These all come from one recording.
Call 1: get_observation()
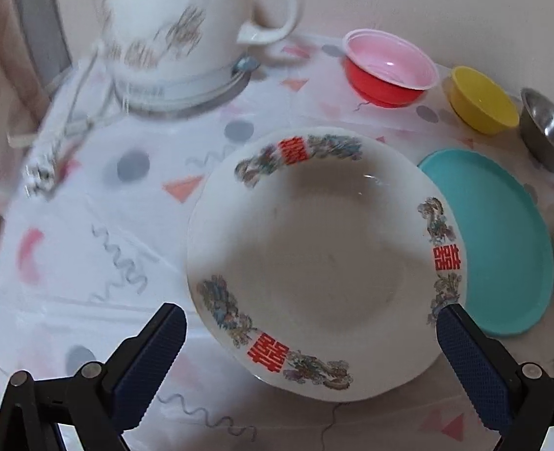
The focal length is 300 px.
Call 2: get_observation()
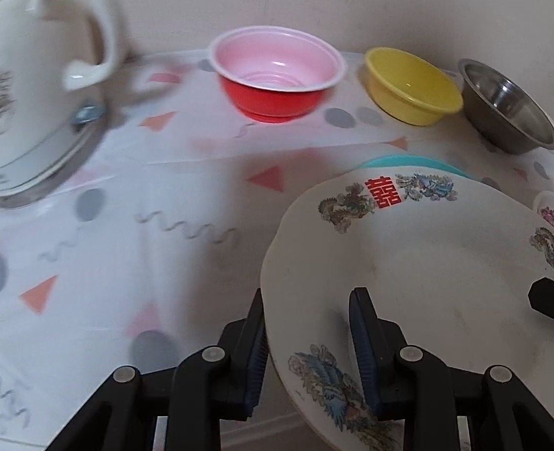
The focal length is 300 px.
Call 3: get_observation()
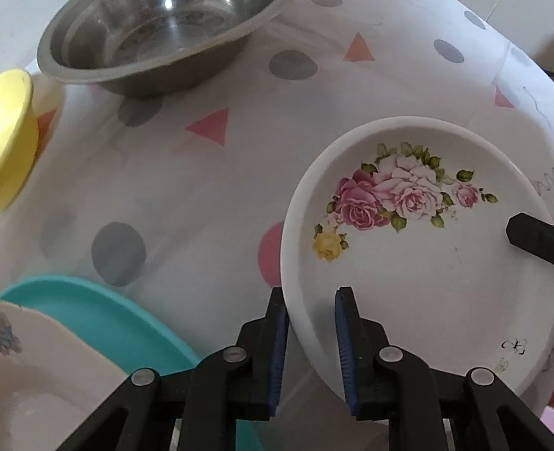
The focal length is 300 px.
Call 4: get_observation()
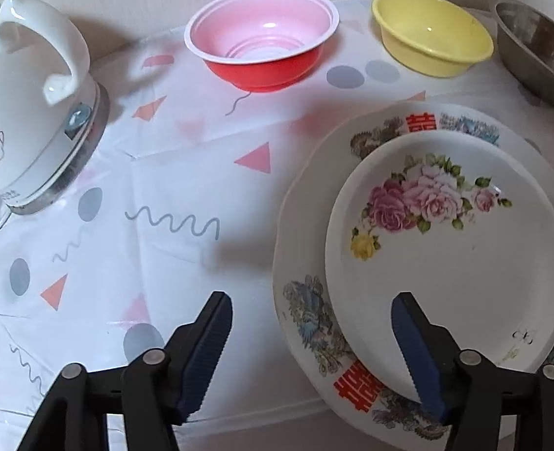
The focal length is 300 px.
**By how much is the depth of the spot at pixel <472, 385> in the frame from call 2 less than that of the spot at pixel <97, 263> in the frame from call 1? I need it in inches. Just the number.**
5.5

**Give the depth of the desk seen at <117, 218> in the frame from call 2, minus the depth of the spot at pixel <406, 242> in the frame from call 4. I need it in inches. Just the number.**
1.2

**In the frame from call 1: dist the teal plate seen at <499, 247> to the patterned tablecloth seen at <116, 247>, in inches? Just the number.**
13.7

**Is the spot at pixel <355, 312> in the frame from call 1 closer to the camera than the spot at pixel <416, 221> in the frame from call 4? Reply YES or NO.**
NO

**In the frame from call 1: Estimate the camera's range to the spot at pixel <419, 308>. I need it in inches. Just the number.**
7.6

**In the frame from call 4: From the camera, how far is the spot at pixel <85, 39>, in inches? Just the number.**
9.4

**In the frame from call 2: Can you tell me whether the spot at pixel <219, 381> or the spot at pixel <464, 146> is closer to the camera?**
spot at pixel <219, 381>

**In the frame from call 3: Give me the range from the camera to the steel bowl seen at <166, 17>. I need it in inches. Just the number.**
7.6

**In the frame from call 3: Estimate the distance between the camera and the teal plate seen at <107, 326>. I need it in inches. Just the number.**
4.9

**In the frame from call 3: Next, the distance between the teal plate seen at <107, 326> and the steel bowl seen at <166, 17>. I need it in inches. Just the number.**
9.0

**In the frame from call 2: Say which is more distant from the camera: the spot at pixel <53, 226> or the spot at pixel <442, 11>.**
spot at pixel <442, 11>

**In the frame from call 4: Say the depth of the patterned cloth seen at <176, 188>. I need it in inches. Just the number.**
7.7

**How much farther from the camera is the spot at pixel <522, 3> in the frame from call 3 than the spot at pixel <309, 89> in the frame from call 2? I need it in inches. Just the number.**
7.9

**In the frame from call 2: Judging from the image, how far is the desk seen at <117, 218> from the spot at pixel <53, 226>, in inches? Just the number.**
2.2

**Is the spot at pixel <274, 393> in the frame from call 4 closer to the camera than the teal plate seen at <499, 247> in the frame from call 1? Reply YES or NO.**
YES

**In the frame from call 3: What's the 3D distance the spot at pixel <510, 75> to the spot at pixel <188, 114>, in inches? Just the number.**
11.4

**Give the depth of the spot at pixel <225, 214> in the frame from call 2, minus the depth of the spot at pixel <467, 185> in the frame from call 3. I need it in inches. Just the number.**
2.1

